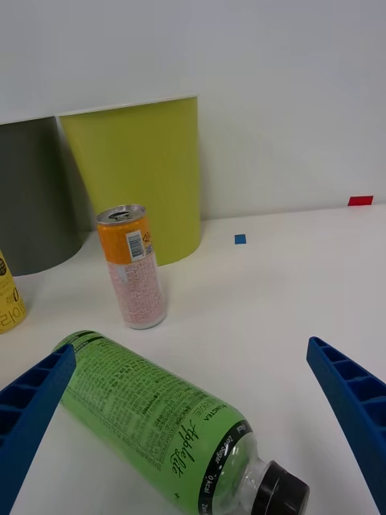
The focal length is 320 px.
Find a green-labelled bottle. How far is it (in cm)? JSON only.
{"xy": [161, 419], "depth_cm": 19.1}
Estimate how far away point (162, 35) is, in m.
0.491
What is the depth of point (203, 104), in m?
0.537
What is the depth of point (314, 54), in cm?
49.6
